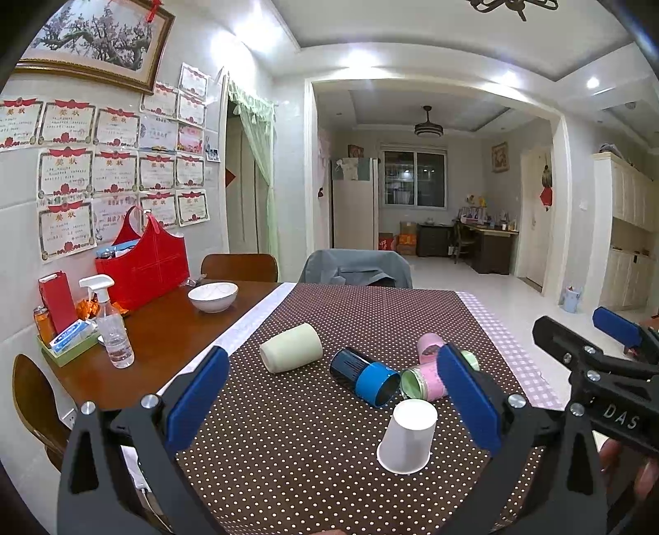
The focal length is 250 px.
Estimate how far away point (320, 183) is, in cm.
293.9
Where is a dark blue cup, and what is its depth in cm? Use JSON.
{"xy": [365, 377], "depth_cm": 36.2}
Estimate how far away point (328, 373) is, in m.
0.46
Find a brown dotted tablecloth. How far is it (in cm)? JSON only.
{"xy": [288, 432], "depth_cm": 31.2}
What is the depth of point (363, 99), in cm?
309.6
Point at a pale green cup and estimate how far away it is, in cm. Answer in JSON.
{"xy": [291, 348], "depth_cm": 44.4}
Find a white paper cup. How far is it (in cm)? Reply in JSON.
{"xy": [407, 437], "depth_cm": 22.7}
